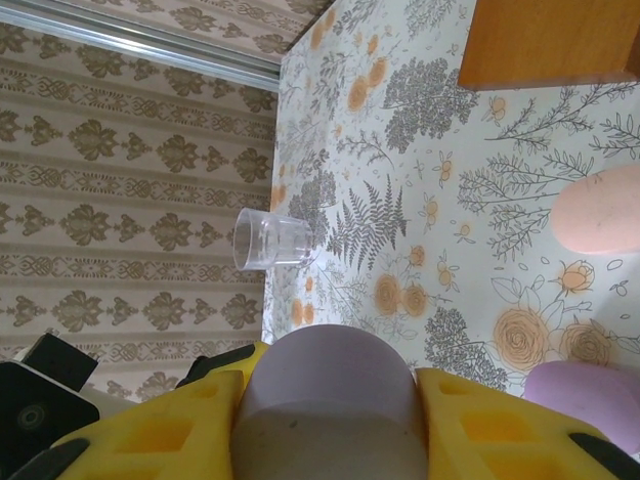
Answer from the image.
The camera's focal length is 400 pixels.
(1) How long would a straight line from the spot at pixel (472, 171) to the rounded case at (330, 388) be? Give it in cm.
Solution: Taking depth into account, the spot at pixel (472, 171) and the rounded case at (330, 388) are 27.0 cm apart.
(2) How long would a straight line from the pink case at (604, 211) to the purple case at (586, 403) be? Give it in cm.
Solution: Taking depth into account, the pink case at (604, 211) and the purple case at (586, 403) are 9.6 cm apart.
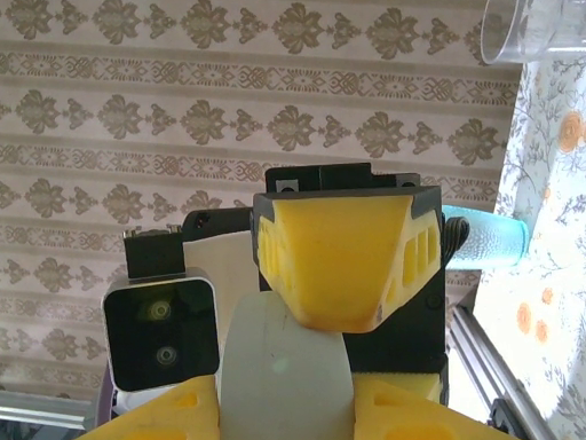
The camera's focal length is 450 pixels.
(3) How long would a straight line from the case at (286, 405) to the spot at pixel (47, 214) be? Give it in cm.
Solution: Taking depth into account, the case at (286, 405) and the spot at pixel (47, 214) are 80.1 cm apart.
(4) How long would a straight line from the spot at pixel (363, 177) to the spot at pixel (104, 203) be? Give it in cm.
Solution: Taking depth into account, the spot at pixel (363, 177) and the spot at pixel (104, 203) are 66.8 cm apart.
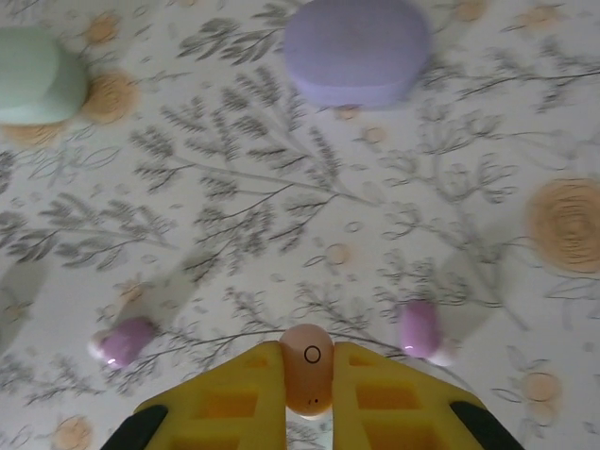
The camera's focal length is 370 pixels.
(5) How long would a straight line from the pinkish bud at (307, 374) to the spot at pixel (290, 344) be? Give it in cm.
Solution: Taking depth into account, the pinkish bud at (307, 374) and the spot at pixel (290, 344) are 0.8 cm apart.
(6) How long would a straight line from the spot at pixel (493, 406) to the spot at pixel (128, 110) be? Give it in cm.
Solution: Taking depth into account, the spot at pixel (493, 406) and the spot at pixel (128, 110) are 21.0 cm apart.
